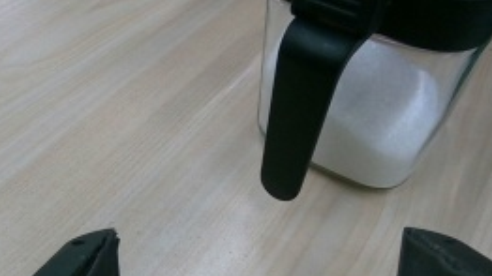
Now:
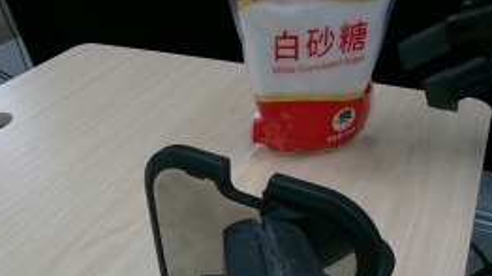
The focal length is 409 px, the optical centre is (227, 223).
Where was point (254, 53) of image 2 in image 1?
out of view
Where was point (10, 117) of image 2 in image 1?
out of view
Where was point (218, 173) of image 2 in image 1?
moved
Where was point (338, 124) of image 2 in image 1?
out of view
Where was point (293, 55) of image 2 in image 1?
out of view
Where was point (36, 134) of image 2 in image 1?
out of view
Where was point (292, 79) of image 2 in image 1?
out of view
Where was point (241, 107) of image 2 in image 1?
out of view
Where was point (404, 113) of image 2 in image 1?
out of view
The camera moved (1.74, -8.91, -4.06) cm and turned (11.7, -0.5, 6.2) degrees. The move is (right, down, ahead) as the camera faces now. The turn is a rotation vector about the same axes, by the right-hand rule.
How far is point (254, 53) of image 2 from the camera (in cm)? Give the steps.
Match in image 1: out of view, so can't triangulate
Depth by eye ≈ 32.0 cm
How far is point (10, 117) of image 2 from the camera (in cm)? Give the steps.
Match in image 1: out of view, so can't triangulate
Depth by eye ≈ 48.6 cm
